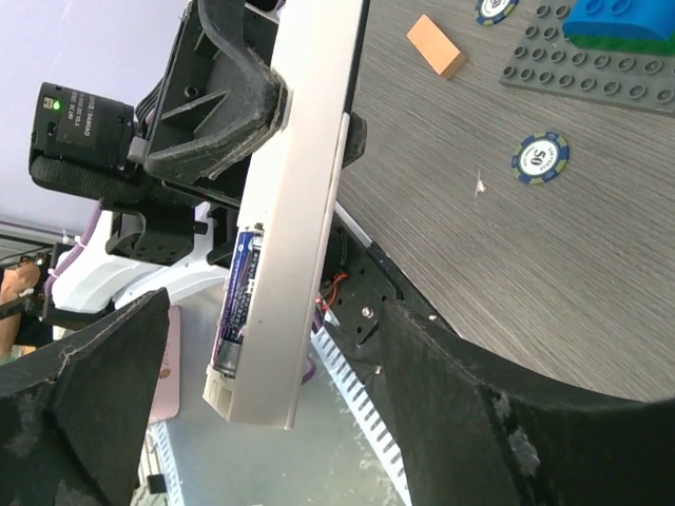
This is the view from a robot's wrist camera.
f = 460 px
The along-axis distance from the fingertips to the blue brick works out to 20.8 centimetres.
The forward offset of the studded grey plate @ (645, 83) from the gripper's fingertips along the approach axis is 18.2 centimetres.
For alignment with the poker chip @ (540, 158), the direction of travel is right.
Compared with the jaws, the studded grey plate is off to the right.
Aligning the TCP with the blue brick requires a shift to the right.
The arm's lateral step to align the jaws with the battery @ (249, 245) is 0.7 centimetres to the left.
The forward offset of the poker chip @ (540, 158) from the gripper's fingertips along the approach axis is 18.6 centimetres.
